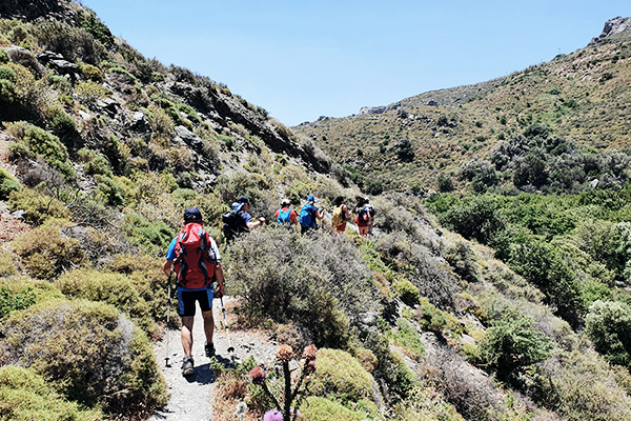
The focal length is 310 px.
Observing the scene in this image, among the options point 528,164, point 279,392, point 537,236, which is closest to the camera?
point 279,392

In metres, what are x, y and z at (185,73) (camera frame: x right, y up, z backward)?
(-9.04, 9.55, -21.61)

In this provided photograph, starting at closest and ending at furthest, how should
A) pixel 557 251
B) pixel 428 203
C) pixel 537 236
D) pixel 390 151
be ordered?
pixel 557 251, pixel 537 236, pixel 428 203, pixel 390 151

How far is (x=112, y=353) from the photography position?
375 centimetres

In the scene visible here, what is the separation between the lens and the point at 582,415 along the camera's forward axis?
753 centimetres

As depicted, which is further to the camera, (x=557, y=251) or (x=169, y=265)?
(x=557, y=251)

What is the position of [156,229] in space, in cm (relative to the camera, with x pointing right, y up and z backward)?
(-417, -51, -812)

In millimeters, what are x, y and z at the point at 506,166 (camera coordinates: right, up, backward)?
(35292, 8070, -57406)

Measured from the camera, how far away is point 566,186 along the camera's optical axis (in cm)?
4788

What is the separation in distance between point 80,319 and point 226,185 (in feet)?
32.6

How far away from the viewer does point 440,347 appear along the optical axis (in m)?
8.45

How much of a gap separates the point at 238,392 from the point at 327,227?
21.1 ft

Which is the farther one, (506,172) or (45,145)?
(506,172)

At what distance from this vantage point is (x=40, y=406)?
288 centimetres

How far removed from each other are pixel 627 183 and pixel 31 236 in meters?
59.4

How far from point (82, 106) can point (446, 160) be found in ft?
209

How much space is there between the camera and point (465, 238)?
27.3m

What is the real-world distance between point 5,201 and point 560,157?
65.4 meters

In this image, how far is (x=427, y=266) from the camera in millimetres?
12180

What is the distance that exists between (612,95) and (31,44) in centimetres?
8531

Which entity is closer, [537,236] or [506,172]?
[537,236]

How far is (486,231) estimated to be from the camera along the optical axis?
87.6ft

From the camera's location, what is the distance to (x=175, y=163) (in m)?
12.6
